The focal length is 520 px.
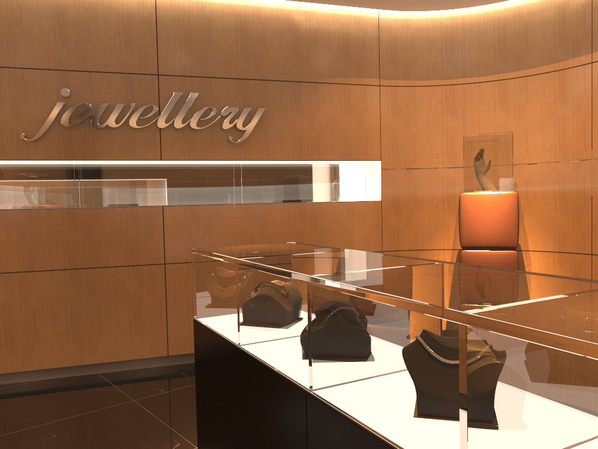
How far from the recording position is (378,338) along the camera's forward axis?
132 centimetres

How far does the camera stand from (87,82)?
14.4ft

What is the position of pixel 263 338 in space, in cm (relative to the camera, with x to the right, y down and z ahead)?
(-14, 43, 197)

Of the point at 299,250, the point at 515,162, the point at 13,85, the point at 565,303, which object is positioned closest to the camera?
the point at 565,303

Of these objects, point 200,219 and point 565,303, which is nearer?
point 565,303

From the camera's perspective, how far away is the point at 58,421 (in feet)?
11.6

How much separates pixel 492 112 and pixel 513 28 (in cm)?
80

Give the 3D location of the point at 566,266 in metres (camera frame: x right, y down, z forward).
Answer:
(2.45, 0.39, 4.75)

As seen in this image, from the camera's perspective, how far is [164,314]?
15.2ft

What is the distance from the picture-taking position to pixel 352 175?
16.8 ft

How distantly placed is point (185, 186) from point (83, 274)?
114 cm

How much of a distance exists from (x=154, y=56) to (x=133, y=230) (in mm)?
1528

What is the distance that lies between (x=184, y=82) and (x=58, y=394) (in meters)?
2.79

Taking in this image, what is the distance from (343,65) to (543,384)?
4.55 metres

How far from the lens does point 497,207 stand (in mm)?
4361

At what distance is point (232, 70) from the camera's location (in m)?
4.74

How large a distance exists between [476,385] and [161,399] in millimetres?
3325

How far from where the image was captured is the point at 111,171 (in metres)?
4.46

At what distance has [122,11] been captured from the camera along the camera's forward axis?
4441mm

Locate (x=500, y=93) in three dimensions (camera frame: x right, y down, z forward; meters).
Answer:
(1.97, -1.28, 5.07)

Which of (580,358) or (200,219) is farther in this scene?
(200,219)

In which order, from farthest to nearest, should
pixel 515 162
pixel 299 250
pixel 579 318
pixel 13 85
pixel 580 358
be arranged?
1. pixel 515 162
2. pixel 13 85
3. pixel 299 250
4. pixel 579 318
5. pixel 580 358
